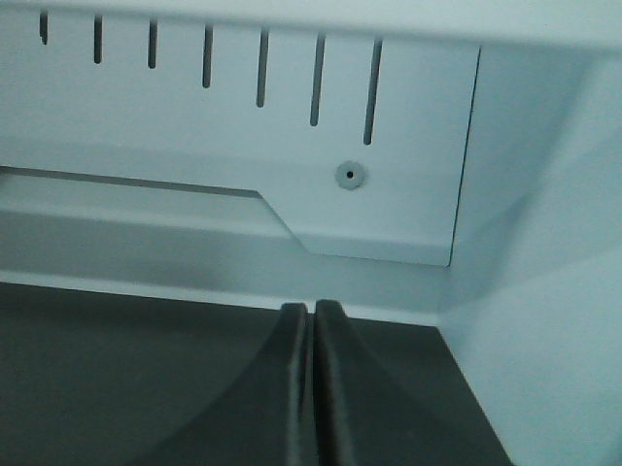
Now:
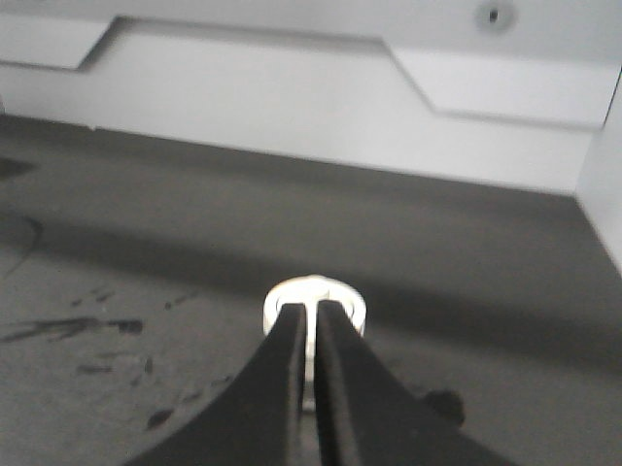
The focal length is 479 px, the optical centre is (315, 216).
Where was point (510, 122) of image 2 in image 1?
[374, 262]
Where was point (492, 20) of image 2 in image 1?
[349, 178]
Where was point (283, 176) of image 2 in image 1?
[162, 321]
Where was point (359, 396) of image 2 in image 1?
on the gripper
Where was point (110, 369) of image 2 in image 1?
out of view
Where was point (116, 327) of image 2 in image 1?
out of view
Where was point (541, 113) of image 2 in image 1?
[398, 254]
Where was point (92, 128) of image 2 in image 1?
out of view
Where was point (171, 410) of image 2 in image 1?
out of view
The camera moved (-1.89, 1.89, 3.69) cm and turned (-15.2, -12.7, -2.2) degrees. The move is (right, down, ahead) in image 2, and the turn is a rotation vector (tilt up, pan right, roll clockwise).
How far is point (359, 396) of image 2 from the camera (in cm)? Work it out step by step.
In image 1: it moves with the camera, so can't triangulate
Depth: about 7.6 cm
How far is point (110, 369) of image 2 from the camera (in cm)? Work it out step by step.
In image 1: out of view, so can't triangulate
Depth: about 41.6 cm
